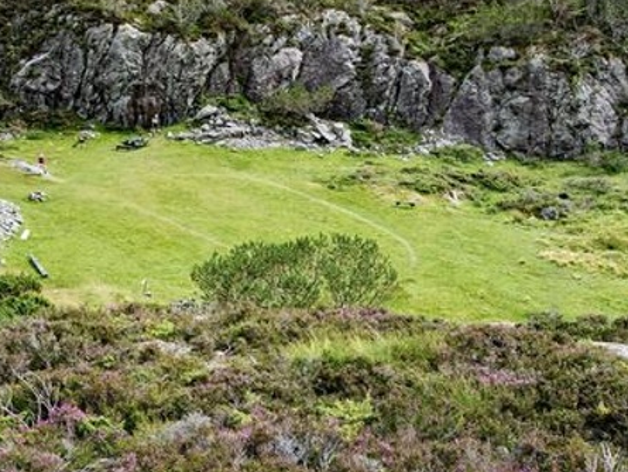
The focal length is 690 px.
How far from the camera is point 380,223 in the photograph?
140ft

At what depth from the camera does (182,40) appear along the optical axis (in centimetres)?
6608

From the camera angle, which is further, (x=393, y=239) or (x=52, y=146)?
(x=52, y=146)

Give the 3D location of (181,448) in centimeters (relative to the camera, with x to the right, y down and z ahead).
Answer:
(-159, 256, 842)

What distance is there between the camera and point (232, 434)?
8.71 metres

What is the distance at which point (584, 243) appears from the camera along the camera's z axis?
41.6m

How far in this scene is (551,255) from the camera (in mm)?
38707

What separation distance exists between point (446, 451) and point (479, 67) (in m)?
66.3

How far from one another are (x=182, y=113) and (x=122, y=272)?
113 feet

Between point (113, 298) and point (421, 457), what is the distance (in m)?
22.5

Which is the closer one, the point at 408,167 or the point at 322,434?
the point at 322,434

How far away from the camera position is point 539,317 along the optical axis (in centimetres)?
2335

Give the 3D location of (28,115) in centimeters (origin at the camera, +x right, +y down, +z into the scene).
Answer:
(-2537, -1079, 6259)

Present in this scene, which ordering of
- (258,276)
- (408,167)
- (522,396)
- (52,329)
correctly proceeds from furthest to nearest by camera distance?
(408,167), (258,276), (52,329), (522,396)

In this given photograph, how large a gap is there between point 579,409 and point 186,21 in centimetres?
6478

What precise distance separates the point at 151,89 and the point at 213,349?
53.6 m

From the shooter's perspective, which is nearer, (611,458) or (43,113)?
(611,458)

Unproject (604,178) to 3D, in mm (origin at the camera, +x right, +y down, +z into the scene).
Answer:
(25080, -4933, 57896)

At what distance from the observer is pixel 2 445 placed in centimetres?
872

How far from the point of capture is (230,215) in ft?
139

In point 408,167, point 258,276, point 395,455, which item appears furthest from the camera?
point 408,167

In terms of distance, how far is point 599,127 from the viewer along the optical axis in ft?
218

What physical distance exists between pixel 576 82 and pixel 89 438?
67532mm
